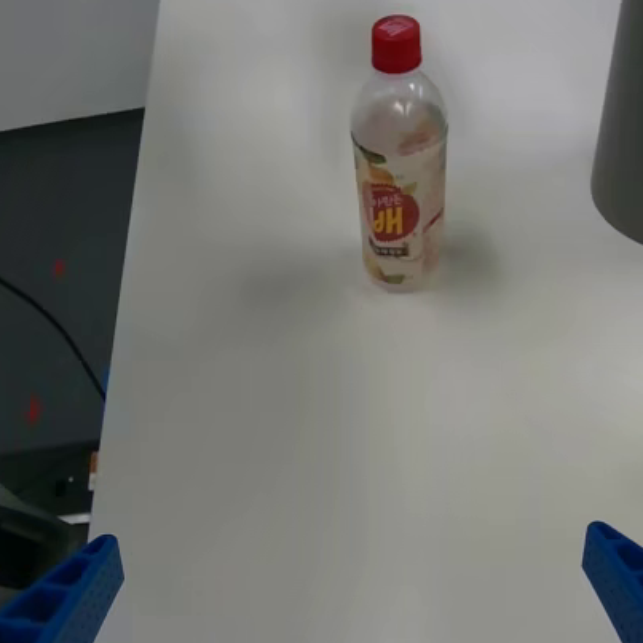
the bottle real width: 0.060 m
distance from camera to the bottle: 0.412 m
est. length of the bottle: 0.200 m
